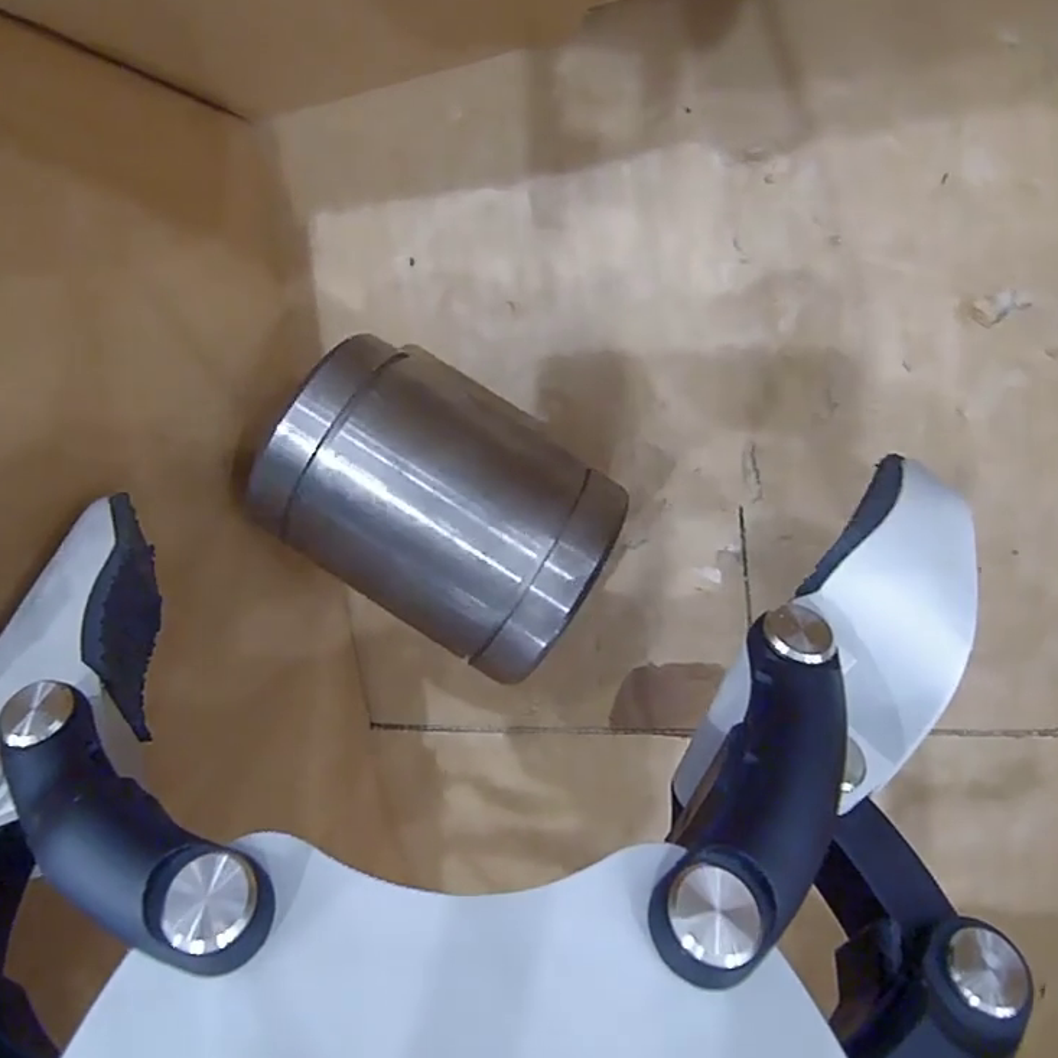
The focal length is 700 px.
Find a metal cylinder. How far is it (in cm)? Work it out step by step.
Pixel: (426, 491)
Opposite edges: (292, 401), (584, 596)
Apparent span = √((584 − 292)² + (596 − 401)²) = 351 px
Physical span ≈ 6.7 cm
Distance from the camera = focal length × physical span / apparent span = 700 × 6.7 / 351 = 13.4 cm
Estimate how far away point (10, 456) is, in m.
0.112
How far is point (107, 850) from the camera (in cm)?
6.4
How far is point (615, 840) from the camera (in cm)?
19.4
